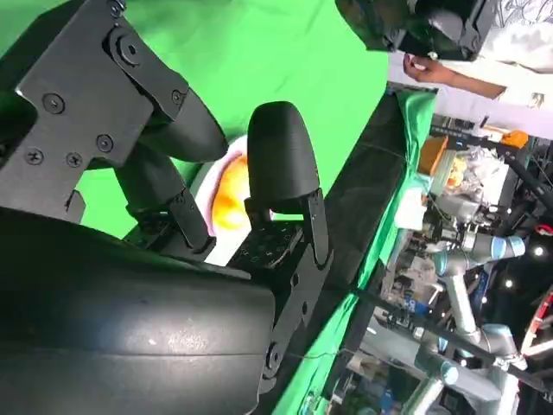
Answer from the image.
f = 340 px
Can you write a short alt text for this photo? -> A black robotic gripper reaches toward an orange item in a pale dish on a green surface, with a cluttered workshop beyond.
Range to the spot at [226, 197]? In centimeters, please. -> Roughly 38.2 centimetres.
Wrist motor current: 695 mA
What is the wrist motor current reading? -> 695 mA
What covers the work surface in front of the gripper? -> A bright green cloth
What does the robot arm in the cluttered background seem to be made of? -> It seems to be made of grey metal with some blue plastic caps on its joints.
